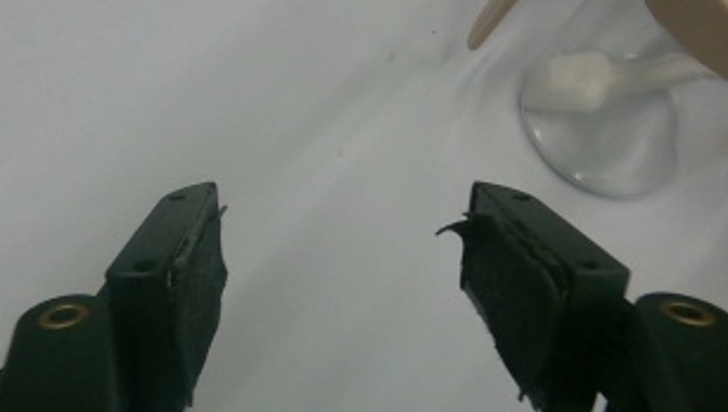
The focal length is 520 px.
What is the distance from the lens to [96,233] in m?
0.179

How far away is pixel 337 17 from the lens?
237mm

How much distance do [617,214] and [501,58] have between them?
3.39 inches

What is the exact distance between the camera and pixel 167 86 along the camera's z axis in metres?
0.207

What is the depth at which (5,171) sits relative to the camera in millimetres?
180

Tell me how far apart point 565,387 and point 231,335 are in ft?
0.407

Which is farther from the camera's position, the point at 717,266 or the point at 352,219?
the point at 717,266

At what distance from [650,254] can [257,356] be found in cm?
16.7

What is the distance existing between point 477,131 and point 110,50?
0.523ft

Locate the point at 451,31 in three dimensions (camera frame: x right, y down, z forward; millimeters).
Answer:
(40, -80, 248)

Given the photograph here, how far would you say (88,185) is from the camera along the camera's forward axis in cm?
18.5

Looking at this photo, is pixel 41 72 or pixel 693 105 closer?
pixel 41 72

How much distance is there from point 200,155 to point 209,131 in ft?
0.037

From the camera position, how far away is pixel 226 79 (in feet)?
0.701

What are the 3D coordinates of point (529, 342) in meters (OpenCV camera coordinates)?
(0.027, 0.022, 0.086)

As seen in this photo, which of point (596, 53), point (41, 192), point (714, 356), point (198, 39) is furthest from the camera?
point (596, 53)

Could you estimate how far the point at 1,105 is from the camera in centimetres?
18.9

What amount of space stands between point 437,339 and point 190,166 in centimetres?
11.5

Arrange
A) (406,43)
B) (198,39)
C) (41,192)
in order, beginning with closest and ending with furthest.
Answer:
(41,192) → (198,39) → (406,43)

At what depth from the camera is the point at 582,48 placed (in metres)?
0.260

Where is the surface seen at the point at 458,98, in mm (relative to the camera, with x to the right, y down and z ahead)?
(41, -47, 235)

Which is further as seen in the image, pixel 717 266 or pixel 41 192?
pixel 717 266

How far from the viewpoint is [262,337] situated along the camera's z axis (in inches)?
7.05
